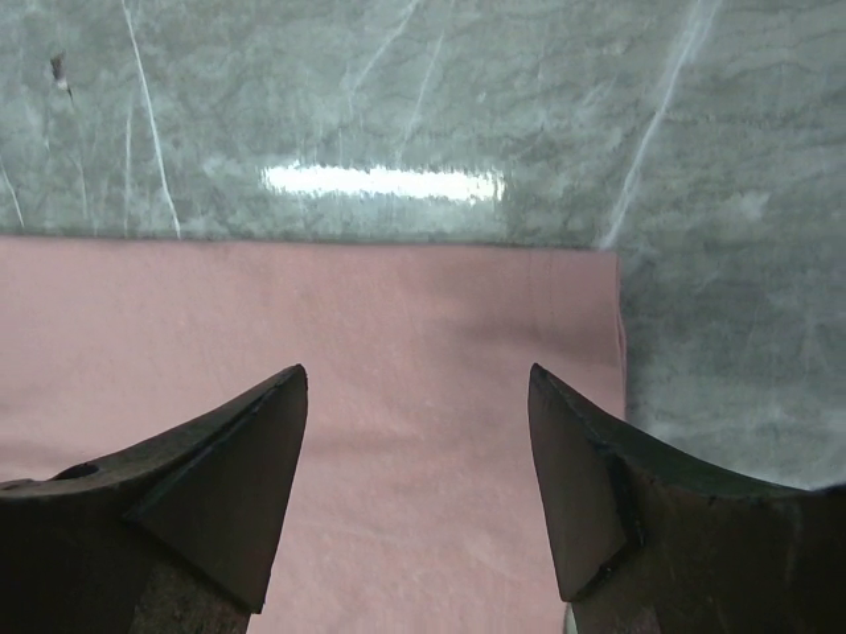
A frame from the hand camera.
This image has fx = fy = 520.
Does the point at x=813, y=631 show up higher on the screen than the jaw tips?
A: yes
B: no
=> B: no
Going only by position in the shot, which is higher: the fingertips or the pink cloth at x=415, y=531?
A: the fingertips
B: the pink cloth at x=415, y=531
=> A: the fingertips
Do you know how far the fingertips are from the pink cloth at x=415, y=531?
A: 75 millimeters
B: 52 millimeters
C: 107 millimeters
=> C: 107 millimeters
